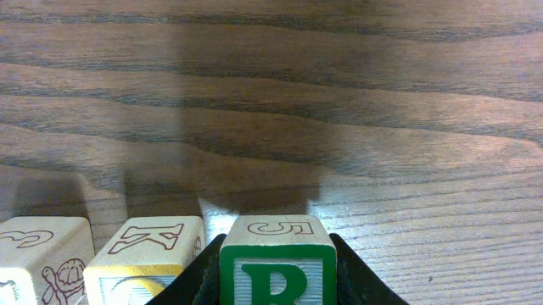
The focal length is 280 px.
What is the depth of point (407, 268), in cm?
12.3
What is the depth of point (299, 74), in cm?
9.8
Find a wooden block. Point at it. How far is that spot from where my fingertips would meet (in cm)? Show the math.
Where the fingertips would meet: at (270, 250), depth ≈ 9.5 cm
Wooden block: at (277, 249), depth ≈ 7.0 cm
Forward = object depth - fingertip depth = 7.0 - 9.5 = -2.5 cm
Right of the fingertips ≈ 0.2 cm
Down from the fingertips ≈ -0.9 cm
Total distance = √(forward² + right² + down²) = √((-2.5)² + 0.2² + (-0.9)²) = 2.7 cm
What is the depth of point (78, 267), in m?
0.100
